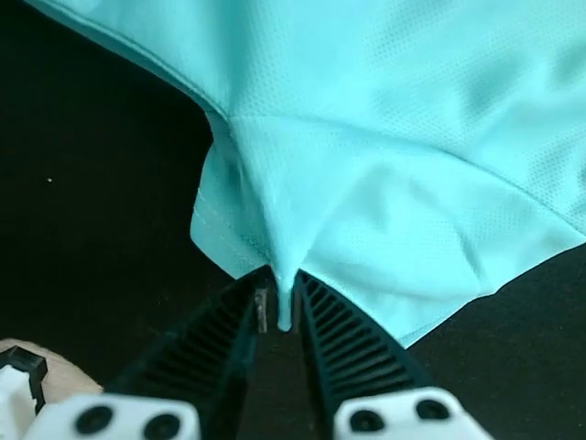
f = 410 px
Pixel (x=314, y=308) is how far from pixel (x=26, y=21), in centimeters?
13.0cm

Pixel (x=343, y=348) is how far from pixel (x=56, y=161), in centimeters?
12.3cm

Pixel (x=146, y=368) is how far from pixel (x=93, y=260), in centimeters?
9.2cm

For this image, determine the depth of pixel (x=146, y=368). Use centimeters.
8.7cm

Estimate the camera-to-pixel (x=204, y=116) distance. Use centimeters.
14.9cm

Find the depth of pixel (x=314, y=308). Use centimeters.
10.9cm

